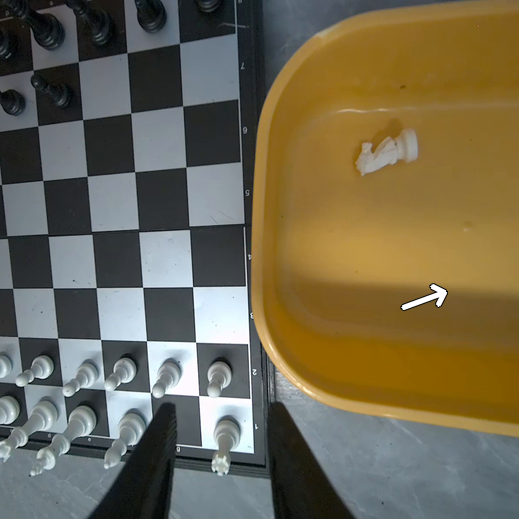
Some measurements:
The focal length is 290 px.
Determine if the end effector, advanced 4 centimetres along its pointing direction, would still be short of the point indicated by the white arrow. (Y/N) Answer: Y.
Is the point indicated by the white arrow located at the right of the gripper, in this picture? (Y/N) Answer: Y.
